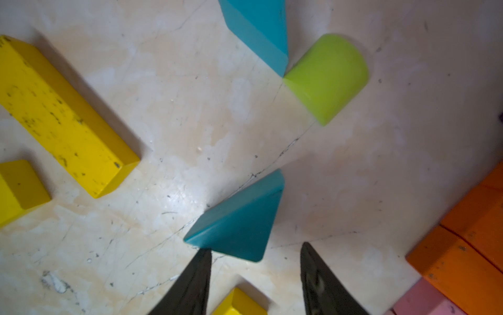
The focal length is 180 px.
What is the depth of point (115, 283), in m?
0.127
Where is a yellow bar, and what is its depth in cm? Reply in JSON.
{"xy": [46, 93], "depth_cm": 9.5}
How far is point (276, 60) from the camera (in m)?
0.085
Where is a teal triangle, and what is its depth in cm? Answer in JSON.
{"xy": [233, 227], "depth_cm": 8.6}
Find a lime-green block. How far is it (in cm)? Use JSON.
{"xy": [327, 78], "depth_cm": 8.6}
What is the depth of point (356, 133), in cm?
10.4
